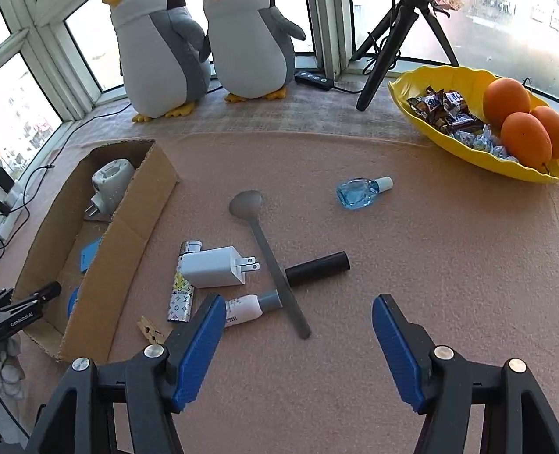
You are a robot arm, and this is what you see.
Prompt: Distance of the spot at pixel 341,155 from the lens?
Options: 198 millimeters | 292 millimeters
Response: 292 millimeters

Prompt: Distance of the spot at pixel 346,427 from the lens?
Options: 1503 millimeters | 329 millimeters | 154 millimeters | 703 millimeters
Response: 154 millimeters

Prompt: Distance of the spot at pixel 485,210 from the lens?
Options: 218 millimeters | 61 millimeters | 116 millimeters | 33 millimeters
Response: 218 millimeters

